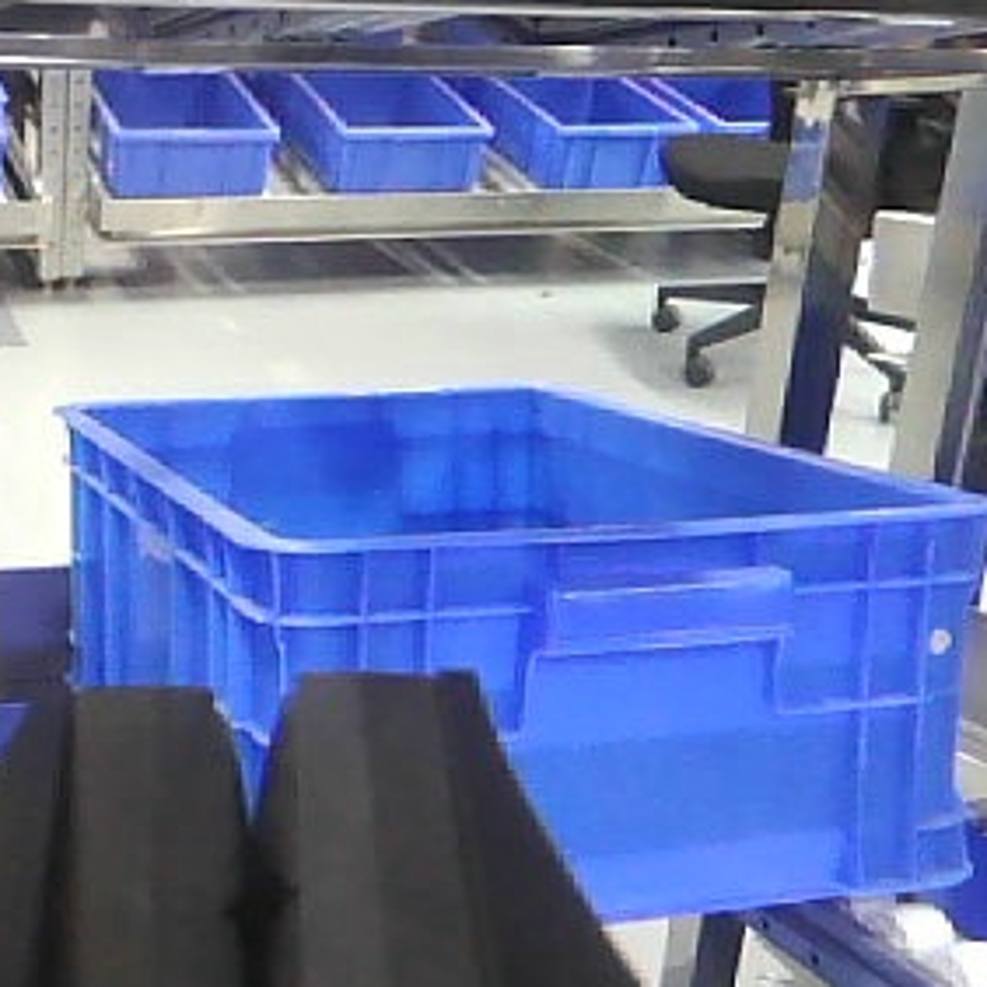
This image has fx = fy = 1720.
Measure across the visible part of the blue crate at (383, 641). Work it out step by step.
Physical size ≈ 45.3 cm
Edge pixels: (71, 620), (962, 680)
Size in the image = √((962 − 71)² + (680 − 620)²) = 893 px
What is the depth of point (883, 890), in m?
0.712
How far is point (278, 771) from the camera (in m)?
0.105
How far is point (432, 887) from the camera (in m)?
0.093
